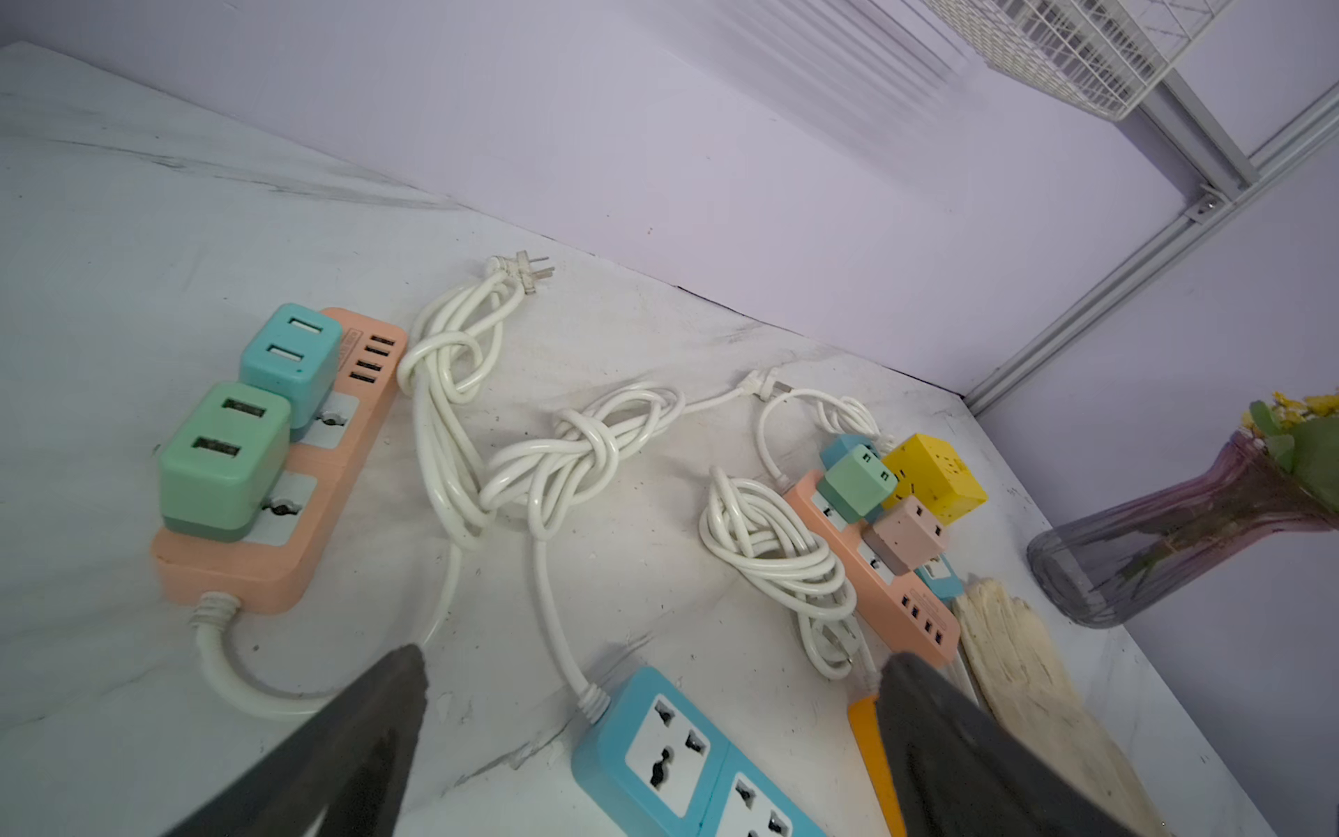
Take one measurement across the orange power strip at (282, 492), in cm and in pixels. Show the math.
Physical size: about 15.5 cm
Edges: (210, 591), (403, 330)
Size in the image = sqrt((403 - 210)^2 + (591 - 330)^2) = 325 px
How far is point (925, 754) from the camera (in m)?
0.084
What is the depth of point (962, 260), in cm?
60.7
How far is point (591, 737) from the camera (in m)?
0.215
